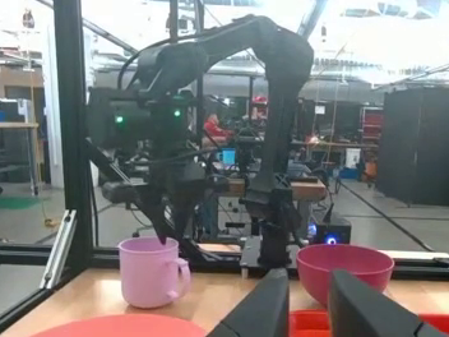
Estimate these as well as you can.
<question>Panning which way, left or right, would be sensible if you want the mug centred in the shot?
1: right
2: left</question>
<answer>2</answer>
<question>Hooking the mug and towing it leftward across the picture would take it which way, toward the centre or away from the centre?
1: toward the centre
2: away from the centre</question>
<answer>2</answer>
